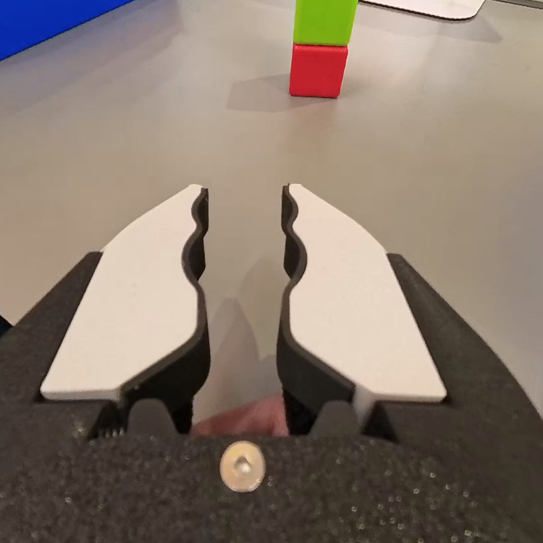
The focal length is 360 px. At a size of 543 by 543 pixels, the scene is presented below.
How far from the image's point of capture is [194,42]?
33.3 centimetres

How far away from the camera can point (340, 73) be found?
26.6 cm

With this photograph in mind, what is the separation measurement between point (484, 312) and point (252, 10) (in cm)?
39.8

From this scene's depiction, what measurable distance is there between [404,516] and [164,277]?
0.060 metres

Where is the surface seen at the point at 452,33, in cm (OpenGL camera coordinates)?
(19.1, 25.4, -36.2)

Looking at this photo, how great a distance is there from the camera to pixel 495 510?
53 mm

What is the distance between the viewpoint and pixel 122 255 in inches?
3.55

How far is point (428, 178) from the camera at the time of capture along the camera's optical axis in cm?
24.1

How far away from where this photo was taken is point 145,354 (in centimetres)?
7.0

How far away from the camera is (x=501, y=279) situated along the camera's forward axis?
0.201 m

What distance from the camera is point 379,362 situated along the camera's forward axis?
0.238ft

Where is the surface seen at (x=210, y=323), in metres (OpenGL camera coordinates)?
(-0.030, -0.023, -0.179)

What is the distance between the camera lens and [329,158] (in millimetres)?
247

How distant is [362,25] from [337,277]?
1.302ft

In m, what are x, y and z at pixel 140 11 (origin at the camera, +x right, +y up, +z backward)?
(-0.154, 0.307, -0.372)
